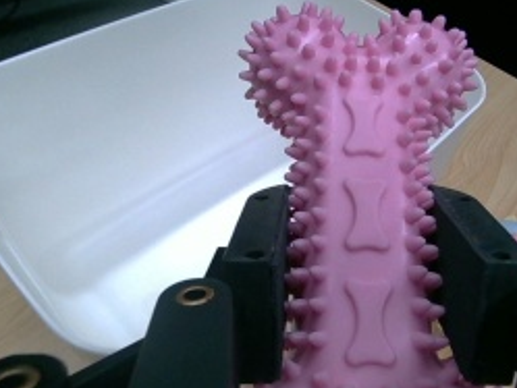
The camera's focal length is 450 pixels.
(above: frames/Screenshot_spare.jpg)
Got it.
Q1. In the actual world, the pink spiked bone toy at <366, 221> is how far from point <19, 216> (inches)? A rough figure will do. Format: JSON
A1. {"answer_in": 10}

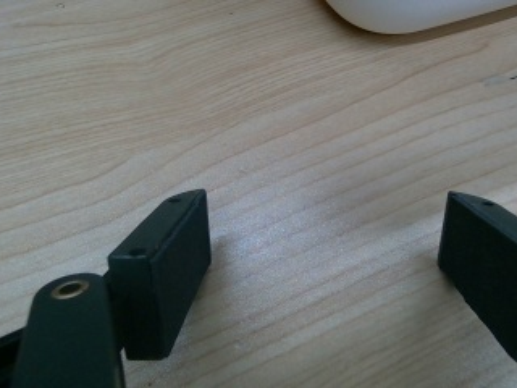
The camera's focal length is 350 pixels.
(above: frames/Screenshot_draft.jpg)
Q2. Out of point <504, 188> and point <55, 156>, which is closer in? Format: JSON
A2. {"answer": "point <504, 188>"}

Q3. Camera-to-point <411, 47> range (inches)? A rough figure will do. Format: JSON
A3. {"answer_in": 6}

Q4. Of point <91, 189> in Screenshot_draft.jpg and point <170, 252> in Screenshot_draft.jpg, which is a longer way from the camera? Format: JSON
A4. {"answer": "point <91, 189> in Screenshot_draft.jpg"}

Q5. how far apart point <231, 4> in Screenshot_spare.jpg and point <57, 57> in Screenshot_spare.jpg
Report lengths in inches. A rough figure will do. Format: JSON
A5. {"answer_in": 5}

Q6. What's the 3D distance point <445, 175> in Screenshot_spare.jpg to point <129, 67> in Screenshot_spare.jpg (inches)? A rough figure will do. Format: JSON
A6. {"answer_in": 11}

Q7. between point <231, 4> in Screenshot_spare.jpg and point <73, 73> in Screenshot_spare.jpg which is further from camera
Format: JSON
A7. {"answer": "point <231, 4> in Screenshot_spare.jpg"}

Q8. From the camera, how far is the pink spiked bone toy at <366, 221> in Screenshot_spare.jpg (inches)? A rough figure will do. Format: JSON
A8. {"answer_in": 3}

